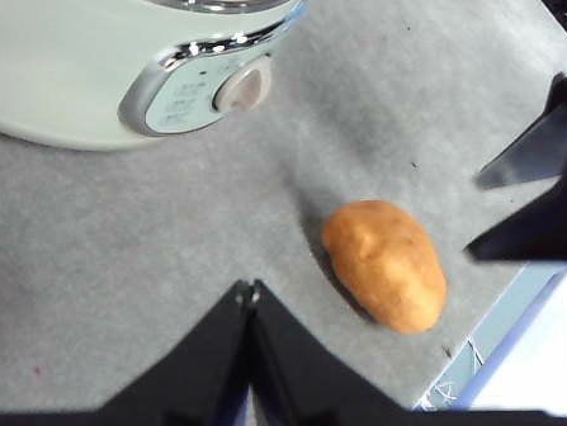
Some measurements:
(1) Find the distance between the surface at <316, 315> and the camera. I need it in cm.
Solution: Its depth is about 37.7 cm.
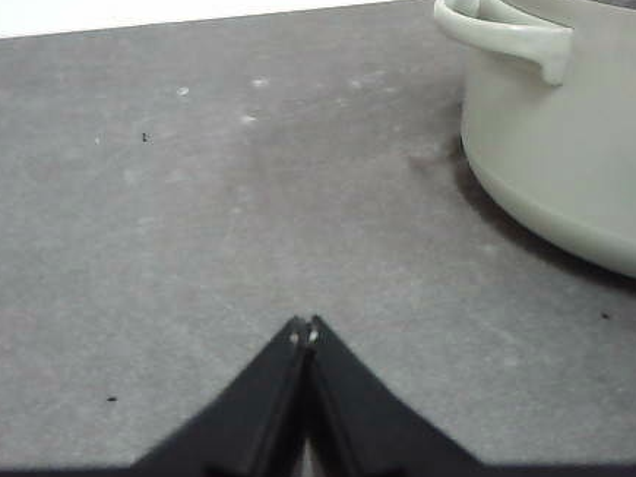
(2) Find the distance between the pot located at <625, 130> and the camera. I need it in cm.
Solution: Its depth is about 26.9 cm.
